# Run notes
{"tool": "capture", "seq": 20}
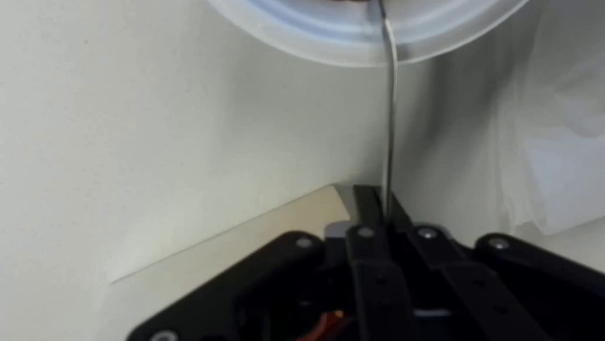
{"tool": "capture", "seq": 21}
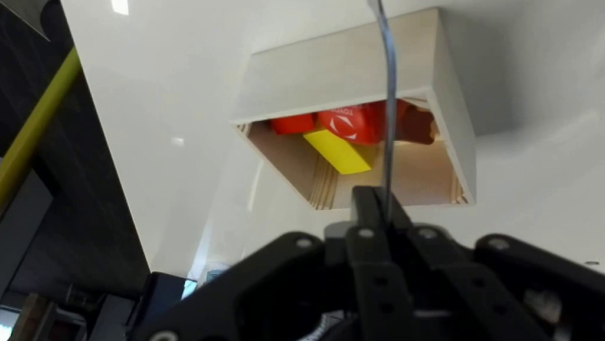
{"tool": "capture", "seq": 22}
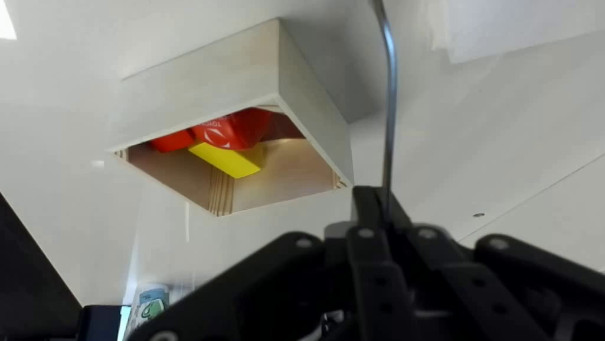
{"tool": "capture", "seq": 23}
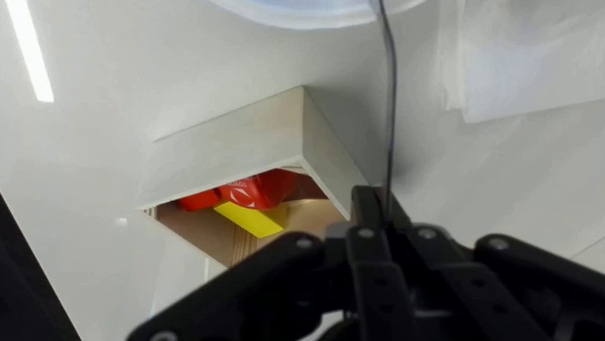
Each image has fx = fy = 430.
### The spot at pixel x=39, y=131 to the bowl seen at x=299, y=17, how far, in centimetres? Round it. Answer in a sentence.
The vector from the spot at pixel x=39, y=131 to the bowl seen at x=299, y=17 has a length of 22 cm.

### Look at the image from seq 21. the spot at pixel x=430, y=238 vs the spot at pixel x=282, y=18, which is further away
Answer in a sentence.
Of the spot at pixel x=430, y=238 and the spot at pixel x=282, y=18, the one farther from the camera is the spot at pixel x=282, y=18.

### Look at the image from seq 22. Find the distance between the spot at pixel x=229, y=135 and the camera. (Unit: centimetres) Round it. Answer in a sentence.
The spot at pixel x=229, y=135 appears at a camera distance of 28 cm.

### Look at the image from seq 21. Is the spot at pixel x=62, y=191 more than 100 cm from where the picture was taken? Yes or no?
Yes.

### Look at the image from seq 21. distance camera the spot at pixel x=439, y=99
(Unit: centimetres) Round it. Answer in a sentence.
The spot at pixel x=439, y=99 has a depth from the camera of 23 cm.

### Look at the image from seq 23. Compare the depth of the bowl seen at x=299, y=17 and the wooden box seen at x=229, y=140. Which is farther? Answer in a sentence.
Checking the bowl seen at x=299, y=17 against the wooden box seen at x=229, y=140, the farther from the camera turns out to be the wooden box.

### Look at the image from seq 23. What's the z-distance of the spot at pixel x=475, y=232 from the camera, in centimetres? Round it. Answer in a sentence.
The camera's distance to the spot at pixel x=475, y=232 comes out to 45 cm.

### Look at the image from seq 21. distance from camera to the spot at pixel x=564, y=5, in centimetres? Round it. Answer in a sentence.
The spot at pixel x=564, y=5 sits 24 cm from the camera.

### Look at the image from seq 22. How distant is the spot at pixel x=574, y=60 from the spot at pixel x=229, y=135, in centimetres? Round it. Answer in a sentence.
distance from the spot at pixel x=229, y=135 to the spot at pixel x=574, y=60 is roughly 26 cm

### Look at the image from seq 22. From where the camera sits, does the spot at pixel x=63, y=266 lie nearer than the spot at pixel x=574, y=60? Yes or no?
No.

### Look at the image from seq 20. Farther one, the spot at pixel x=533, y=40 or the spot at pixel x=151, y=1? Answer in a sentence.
Of the spot at pixel x=533, y=40 and the spot at pixel x=151, y=1, the more distant from the viewpoint is the spot at pixel x=533, y=40.

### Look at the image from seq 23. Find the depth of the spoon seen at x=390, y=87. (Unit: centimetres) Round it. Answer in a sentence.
Along the camera's viewing axis, the spoon seen at x=390, y=87 is 29 cm out.

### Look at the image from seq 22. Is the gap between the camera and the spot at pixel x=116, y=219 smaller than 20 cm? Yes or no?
No.

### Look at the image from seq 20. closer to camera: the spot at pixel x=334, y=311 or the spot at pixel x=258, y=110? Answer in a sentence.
Between the spot at pixel x=258, y=110 and the spot at pixel x=334, y=311, the nearer to the camera turns out to be the spot at pixel x=334, y=311.

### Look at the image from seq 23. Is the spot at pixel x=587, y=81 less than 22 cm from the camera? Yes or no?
No.

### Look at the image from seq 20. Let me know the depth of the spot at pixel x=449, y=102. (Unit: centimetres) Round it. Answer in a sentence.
Along the camera's viewing axis, the spot at pixel x=449, y=102 is 22 cm out.

